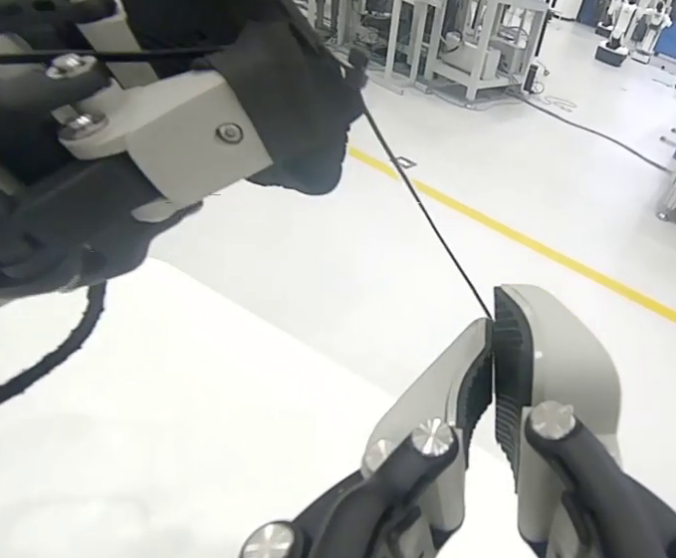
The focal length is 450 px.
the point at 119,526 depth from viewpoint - 0.36 m
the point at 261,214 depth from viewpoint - 2.04 m
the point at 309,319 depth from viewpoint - 1.56 m
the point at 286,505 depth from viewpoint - 0.37 m
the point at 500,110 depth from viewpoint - 3.81 m
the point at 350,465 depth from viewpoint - 0.40 m
